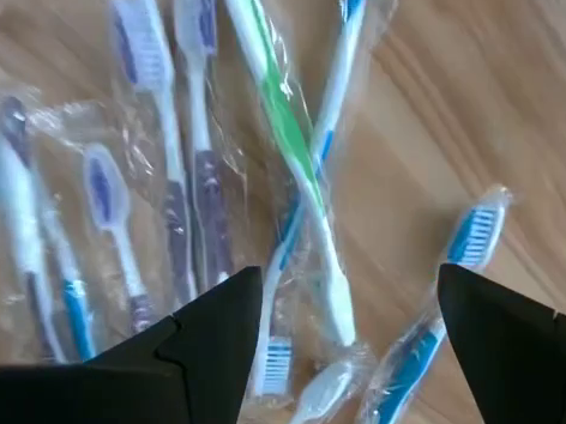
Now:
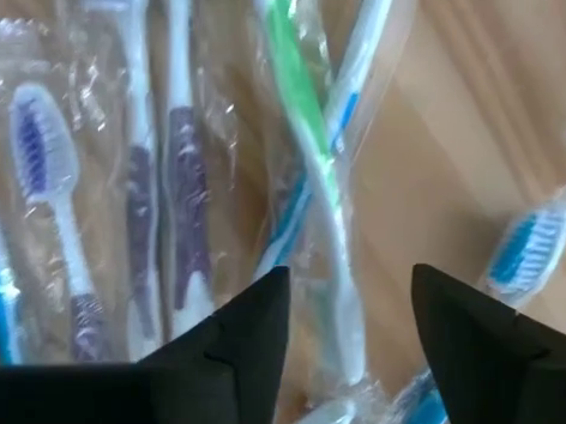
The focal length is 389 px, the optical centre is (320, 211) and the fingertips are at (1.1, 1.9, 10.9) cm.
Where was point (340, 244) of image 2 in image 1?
[328, 242]
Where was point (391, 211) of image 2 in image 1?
[367, 214]
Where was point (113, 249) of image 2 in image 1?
[162, 259]
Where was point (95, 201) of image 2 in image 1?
[145, 226]
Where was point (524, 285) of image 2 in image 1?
[470, 263]
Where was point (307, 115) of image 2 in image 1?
[296, 152]
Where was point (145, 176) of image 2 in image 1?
[180, 203]
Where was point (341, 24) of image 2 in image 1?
[317, 85]
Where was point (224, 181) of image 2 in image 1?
[240, 203]
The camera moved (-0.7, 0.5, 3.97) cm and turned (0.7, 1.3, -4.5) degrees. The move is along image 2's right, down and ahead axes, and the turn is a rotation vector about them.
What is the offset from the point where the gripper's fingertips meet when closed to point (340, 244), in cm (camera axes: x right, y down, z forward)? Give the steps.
Match in image 1: (328, 242)
Lens distortion: small
Corrected for the turn = (328, 242) rotated by (-0.7, -1.3, 4.5) degrees = (317, 247)
Shift in x = 317 - 340 = -23 px
Pixels from centre = 317 - 320 = -3 px
Depth = (focal length * move right - pixels from centre * move ahead) / shift = (389 * (-0.7) - (-3) * 3.97) / (-23) = (-272.3 - (-11.91)) / (-23) = -260.39 / (-23) = 11.3 cm
Right of the camera = (x - centre x) * depth / focal length = (340 - 320) * 11.3 / 389 = 0.6 cm
Down from the camera = (y - centre y) * depth / focal length = (244 - 211) * 11.3 / 389 = 1.0 cm
From the fingertips = (right, down, depth) - fingertips = (0.6, 1.0, 11.3) - (1.1, 1.9, 10.9) = (-0.5, -0.9, 0.4) cm
Is that point where the fingertips would close? maybe
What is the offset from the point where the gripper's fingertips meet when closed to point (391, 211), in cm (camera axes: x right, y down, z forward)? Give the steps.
Match in image 1: (367, 214)
Lens distortion: small
Corrected for the turn = (367, 214) rotated by (-0.7, -1.3, 4.5) degrees = (358, 222)
Shift in x = 358 - 391 = -33 px
Pixels from centre = 358 - 320 = 38 px
Depth = (focal length * move right - pixels from centre * move ahead) / shift = (389 * (-0.7) - 38 * 3.97) / (-33) = (-272.3 - 150.86) / (-33) = -423.16 / (-33) = 12.8 cm
Right of the camera = (x - centre x) * depth / focal length = (391 - 320) * 12.8 / 389 = 2.3 cm
Down from the camera = (y - centre y) * depth / focal length = (211 - 211) * 12.8 / 389 = 0.0 cm
From the fingertips = (right, down, depth) - fingertips = (2.3, 0.0, 12.8) - (1.1, 1.9, 10.9) = (1.2, -1.9, 1.9) cm
Is that point where the fingertips would close? no
